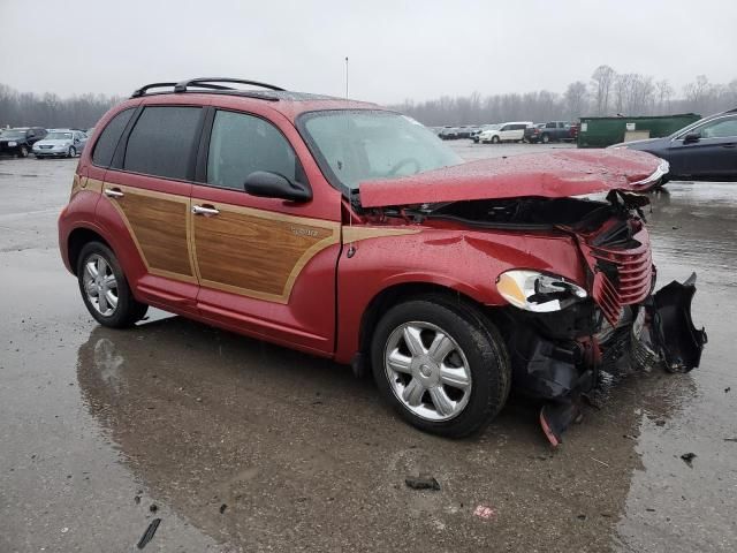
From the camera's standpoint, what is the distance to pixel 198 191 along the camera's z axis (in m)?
4.14

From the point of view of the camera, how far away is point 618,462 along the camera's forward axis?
3.07 m

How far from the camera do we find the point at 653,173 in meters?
3.38

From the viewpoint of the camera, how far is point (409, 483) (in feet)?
9.55

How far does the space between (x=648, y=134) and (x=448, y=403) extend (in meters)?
28.9

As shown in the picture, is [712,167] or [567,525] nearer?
[567,525]

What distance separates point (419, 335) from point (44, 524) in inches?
75.2

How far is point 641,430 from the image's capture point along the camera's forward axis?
3379 millimetres

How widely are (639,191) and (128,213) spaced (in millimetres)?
3451

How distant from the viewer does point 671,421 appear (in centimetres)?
347

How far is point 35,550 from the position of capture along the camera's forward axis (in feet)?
8.18

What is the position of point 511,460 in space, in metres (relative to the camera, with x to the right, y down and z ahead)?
(0.71, 0.92, 3.12)

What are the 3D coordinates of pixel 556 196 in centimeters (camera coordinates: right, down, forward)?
(86, -36, 285)

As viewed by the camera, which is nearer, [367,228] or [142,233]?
[367,228]

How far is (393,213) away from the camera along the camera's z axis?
3502 millimetres

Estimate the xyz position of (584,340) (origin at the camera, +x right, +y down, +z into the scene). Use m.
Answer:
(1.09, 0.32, 3.15)

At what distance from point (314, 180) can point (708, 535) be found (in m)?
2.58

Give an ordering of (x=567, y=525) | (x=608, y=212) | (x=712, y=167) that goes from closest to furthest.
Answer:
1. (x=567, y=525)
2. (x=608, y=212)
3. (x=712, y=167)

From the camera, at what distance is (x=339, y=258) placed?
3512mm

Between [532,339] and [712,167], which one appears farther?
[712,167]

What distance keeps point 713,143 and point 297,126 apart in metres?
11.3

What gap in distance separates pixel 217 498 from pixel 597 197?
114 inches

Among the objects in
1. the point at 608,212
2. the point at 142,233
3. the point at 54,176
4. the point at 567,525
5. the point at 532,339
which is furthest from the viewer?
the point at 54,176
